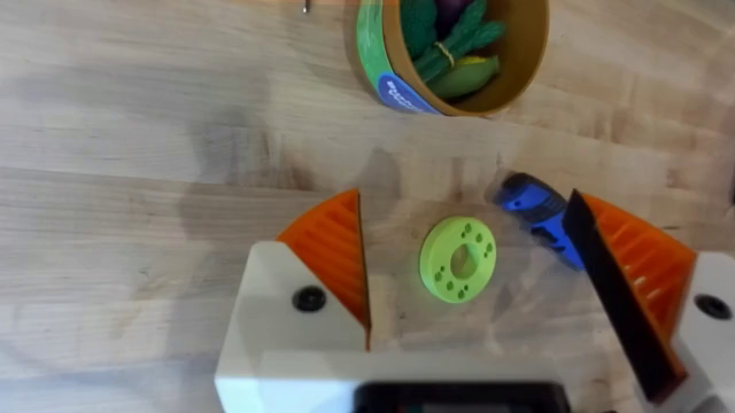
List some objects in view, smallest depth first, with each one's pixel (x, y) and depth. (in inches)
1. green toy vegetable: [418, 17]; 13.0 in
2. green toy vegetable: [469, 33]; 13.5 in
3. green toy vegetable: [470, 73]; 13.8 in
4. brown cardboard container: [520, 49]; 13.9 in
5. green plastic ring: [462, 285]; 16.8 in
6. blue tool: [525, 195]; 17.3 in

